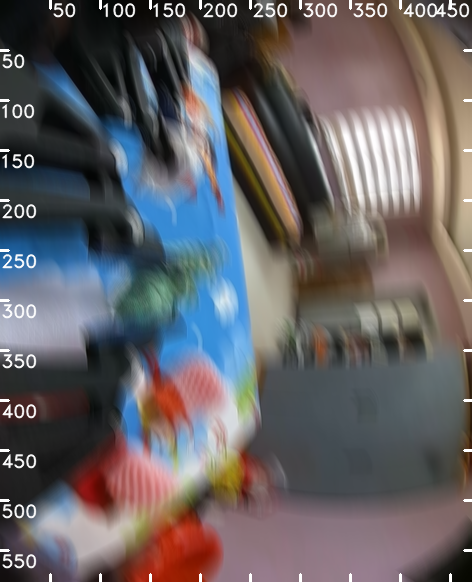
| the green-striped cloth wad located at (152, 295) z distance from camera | 11.5 cm |
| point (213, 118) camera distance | 46.8 cm |
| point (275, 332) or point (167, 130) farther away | Point (275, 332) |
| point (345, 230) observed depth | 298.3 cm |
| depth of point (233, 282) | 47.9 cm |
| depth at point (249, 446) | 149.8 cm |
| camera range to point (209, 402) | 26.4 cm |
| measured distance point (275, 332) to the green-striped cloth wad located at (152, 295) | 240.2 cm |
